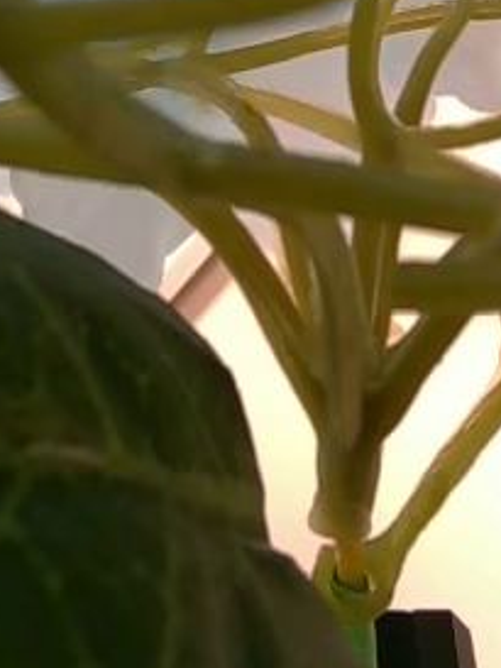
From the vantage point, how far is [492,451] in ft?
1.523

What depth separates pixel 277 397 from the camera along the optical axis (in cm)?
59.4

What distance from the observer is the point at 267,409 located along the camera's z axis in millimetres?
595

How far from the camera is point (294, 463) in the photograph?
0.555 meters
